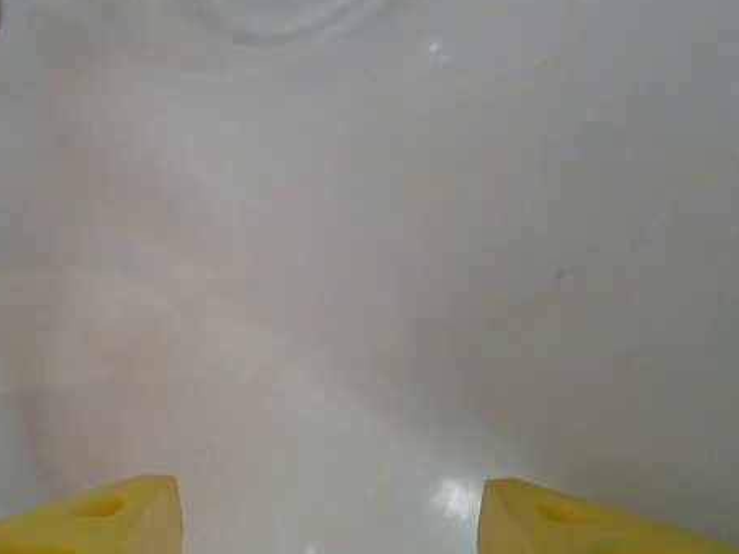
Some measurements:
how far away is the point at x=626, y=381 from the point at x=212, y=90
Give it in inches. 4.4 inches
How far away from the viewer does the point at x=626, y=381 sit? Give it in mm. 100 millimeters
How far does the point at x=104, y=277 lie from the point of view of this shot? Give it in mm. 181 millimeters
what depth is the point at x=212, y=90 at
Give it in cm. 15.2 centimeters
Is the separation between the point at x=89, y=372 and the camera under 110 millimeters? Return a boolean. False
